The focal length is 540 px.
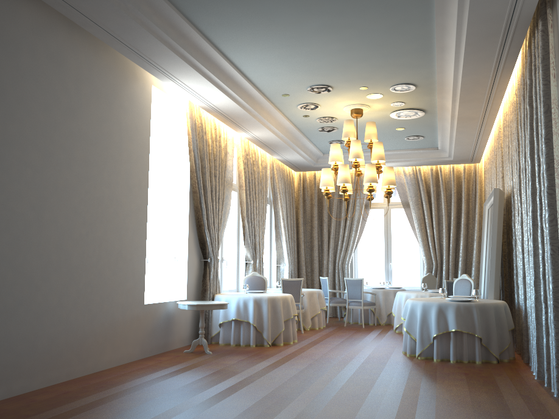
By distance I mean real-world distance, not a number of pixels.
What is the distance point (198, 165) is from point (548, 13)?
225 inches

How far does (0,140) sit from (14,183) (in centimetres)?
45

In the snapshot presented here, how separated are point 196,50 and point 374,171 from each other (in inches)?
149

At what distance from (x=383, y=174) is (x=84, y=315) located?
18.5 ft

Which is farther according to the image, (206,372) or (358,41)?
(358,41)

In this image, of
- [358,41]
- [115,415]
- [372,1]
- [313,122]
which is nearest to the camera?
[115,415]

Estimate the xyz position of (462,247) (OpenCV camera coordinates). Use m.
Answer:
(4.69, 0.97, 13.92)

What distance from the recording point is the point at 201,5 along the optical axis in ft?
20.5

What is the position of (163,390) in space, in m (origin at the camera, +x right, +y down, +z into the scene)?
(-1.23, 1.92, 5.72)

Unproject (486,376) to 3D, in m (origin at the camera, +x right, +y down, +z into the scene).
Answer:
(2.53, 2.04, 6.66)

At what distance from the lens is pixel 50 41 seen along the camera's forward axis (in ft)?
19.8

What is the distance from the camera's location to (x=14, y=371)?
5.40 metres

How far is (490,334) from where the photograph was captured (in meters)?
7.69

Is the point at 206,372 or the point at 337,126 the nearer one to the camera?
the point at 206,372

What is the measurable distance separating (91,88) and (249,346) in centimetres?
486

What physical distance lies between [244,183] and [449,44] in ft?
17.9

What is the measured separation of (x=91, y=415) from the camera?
4725mm

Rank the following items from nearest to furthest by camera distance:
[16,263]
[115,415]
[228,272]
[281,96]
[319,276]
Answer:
[115,415] → [16,263] → [281,96] → [228,272] → [319,276]

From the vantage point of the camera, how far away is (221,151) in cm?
1037

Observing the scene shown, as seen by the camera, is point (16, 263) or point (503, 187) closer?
point (16, 263)

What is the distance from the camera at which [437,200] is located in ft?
47.3

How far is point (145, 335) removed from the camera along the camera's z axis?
25.7 feet

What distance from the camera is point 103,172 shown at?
694 centimetres
